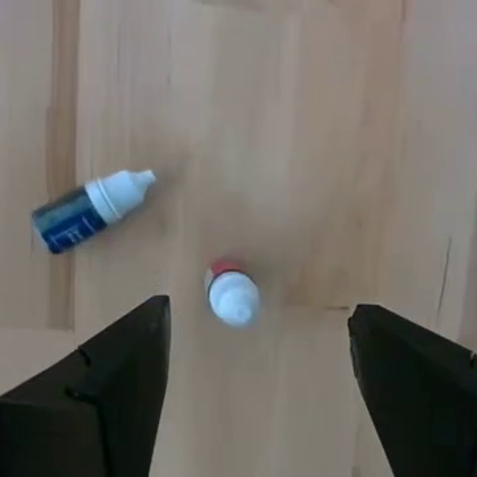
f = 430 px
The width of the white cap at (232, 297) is 2.0 cm.
